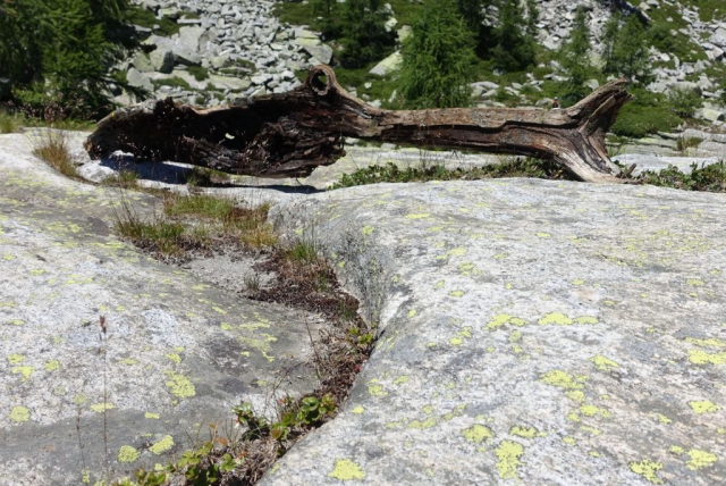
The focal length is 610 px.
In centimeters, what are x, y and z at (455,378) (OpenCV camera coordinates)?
(55, 80, 361)

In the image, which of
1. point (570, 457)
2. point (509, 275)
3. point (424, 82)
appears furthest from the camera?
point (424, 82)

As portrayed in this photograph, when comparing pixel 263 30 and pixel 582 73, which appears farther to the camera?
pixel 263 30

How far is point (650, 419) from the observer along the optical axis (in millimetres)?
3152

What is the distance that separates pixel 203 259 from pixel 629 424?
5.18 meters

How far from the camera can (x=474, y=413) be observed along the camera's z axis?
3.29m

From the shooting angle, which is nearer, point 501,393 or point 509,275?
point 501,393

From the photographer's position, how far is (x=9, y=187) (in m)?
8.98

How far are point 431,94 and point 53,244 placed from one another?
23.3 meters

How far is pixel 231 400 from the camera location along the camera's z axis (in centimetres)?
427

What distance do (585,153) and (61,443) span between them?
8232mm

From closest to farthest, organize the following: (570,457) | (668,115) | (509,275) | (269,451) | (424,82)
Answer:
(570,457) < (269,451) < (509,275) < (424,82) < (668,115)

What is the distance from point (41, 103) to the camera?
78.6 ft

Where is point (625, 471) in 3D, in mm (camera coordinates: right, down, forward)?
(1215, 1057, 2834)

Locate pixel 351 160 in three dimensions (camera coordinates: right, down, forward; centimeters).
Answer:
(-27, -184, 1367)

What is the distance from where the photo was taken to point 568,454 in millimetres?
2957

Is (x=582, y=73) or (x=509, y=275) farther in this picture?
(x=582, y=73)

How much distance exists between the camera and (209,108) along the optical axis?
10.9m

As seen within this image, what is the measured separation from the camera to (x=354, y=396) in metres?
3.68

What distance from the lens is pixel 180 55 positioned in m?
52.3

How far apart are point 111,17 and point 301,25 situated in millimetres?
30677

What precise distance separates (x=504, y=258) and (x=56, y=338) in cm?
352

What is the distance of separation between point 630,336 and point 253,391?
2575 mm
